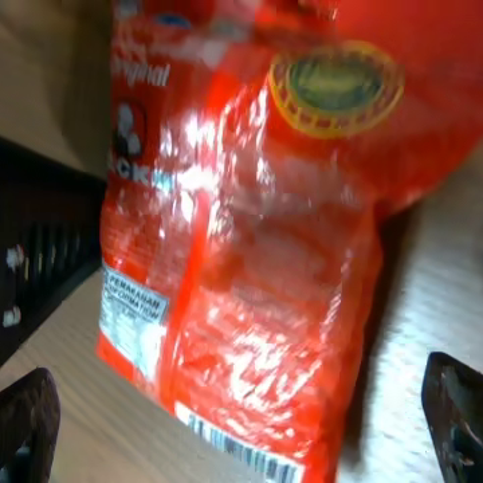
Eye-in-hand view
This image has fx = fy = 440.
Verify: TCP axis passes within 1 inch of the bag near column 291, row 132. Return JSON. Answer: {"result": false}
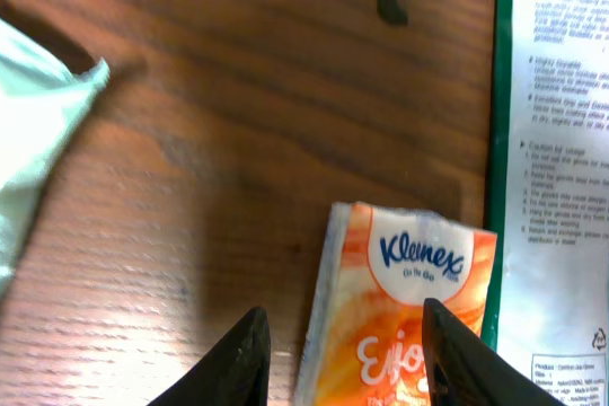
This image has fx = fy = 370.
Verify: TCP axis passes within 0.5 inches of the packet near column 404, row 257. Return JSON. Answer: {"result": false}
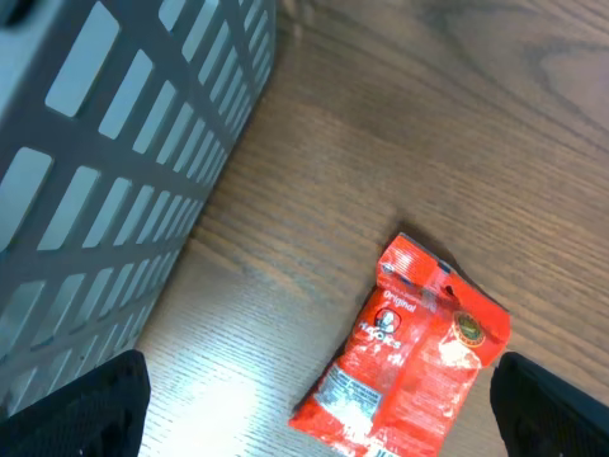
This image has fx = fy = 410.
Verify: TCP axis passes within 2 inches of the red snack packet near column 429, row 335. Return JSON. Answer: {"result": false}
